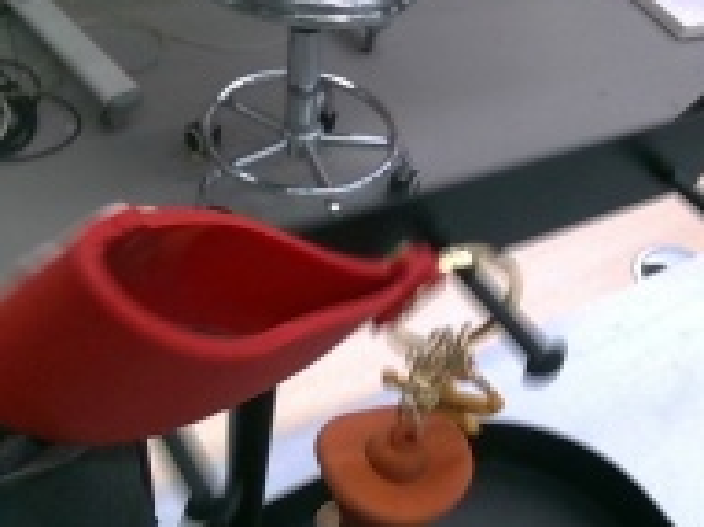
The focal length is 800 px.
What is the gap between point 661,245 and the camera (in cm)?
46.1

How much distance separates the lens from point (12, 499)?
2.68 inches

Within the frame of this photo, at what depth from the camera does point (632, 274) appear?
1.440ft

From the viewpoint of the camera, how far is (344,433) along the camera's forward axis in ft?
0.673

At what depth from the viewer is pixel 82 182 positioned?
4.606 ft

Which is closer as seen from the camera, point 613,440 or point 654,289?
point 613,440

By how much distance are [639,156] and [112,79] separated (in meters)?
1.424

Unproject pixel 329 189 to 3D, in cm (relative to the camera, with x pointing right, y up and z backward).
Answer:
(-3.1, 11.4, -128.6)

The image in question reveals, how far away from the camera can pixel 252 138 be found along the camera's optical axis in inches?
58.38

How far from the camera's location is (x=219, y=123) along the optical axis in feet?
4.694

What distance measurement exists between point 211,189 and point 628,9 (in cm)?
132.0

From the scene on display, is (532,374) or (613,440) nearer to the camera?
(532,374)

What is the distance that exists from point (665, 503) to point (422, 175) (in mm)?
1215

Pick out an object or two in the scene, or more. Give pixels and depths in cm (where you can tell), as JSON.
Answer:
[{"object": "red strap", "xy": [178, 322]}, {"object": "black rack bar", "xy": [602, 182], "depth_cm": 18.7}]

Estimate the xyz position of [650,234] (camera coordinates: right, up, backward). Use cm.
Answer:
(17.9, 1.8, -46.7)

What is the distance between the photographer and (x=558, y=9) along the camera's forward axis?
6.727 ft

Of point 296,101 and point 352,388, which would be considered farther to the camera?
point 296,101

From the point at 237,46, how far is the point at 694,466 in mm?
1560
